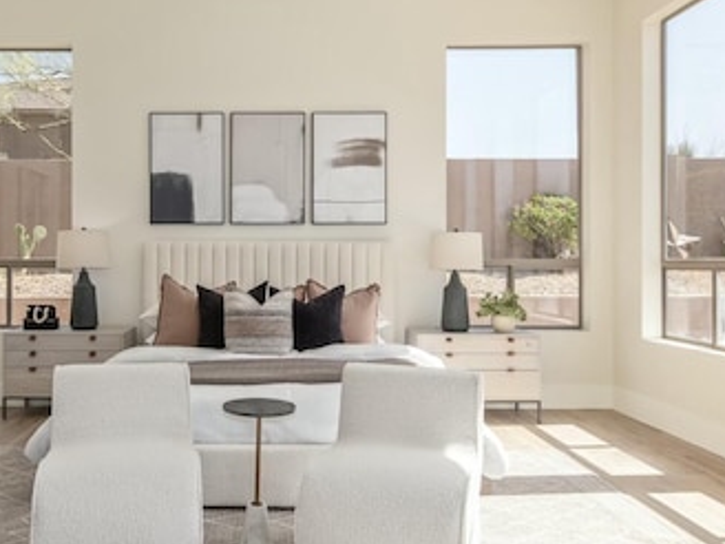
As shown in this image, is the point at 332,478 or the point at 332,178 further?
the point at 332,178

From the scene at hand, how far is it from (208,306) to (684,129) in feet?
12.0

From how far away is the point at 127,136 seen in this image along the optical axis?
6074 mm

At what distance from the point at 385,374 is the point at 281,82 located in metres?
3.84

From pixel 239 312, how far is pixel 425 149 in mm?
2294

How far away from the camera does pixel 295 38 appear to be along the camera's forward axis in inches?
246

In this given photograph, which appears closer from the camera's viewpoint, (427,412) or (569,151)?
(427,412)

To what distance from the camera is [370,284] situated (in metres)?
6.11

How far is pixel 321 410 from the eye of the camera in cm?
379

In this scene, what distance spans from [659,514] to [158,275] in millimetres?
3887

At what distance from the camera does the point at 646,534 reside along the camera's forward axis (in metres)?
3.57

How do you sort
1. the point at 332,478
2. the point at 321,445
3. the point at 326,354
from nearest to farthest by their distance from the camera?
the point at 332,478, the point at 321,445, the point at 326,354

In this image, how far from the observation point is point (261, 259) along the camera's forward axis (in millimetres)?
6050

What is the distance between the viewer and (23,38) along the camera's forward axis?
19.7 feet

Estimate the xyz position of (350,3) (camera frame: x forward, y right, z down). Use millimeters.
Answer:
(6296, -118, -2216)

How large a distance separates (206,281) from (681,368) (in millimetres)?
3513

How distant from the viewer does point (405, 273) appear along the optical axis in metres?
6.36

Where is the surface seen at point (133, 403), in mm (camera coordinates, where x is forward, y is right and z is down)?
(2922, -913, 524)

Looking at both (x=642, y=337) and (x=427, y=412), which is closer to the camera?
(x=427, y=412)

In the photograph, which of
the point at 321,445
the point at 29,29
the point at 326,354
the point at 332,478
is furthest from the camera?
the point at 29,29

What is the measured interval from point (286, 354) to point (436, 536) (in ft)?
8.44

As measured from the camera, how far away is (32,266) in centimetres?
609

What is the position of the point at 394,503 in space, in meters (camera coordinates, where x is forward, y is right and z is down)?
(2.58, 0.10, 0.78)
